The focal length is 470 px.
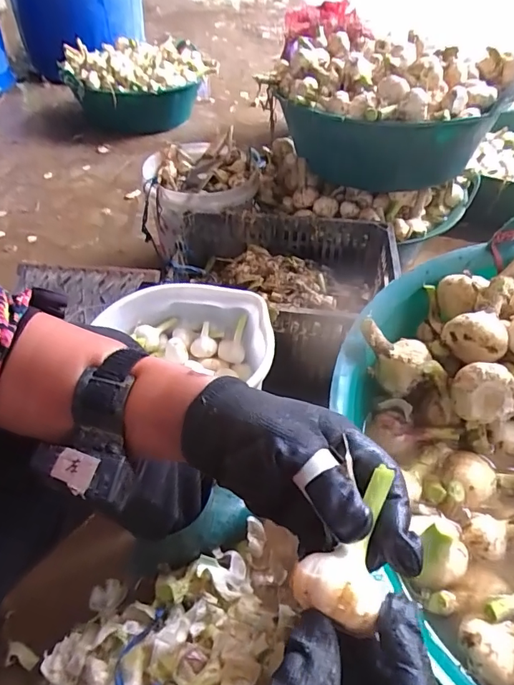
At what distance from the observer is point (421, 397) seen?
20.43 inches

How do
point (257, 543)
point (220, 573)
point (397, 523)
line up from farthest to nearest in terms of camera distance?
point (257, 543) → point (220, 573) → point (397, 523)

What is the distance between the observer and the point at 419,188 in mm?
1031

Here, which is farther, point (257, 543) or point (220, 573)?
point (257, 543)

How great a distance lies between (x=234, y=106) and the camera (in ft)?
6.25

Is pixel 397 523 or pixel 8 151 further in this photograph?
pixel 8 151

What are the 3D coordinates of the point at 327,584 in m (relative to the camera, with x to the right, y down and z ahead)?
(0.033, 0.114, 0.221)

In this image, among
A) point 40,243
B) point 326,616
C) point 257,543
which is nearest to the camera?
point 326,616

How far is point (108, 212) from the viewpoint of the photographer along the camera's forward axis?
4.555ft

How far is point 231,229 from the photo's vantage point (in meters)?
0.99

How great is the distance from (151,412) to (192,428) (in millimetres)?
30

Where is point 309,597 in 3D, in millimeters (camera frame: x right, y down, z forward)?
(25, 123, 224)

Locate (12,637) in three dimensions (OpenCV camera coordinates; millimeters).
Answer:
(-340, 411, 651)

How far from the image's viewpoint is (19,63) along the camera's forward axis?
211.4cm

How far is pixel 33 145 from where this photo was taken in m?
1.69

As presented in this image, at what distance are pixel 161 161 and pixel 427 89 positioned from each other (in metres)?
0.58

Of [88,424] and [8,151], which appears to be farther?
[8,151]

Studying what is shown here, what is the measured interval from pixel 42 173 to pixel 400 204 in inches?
46.27

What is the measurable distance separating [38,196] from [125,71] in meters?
0.54

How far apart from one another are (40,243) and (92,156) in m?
0.52

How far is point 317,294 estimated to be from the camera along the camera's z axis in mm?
882

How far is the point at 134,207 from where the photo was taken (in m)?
1.42

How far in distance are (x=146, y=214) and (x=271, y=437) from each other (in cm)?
92.9
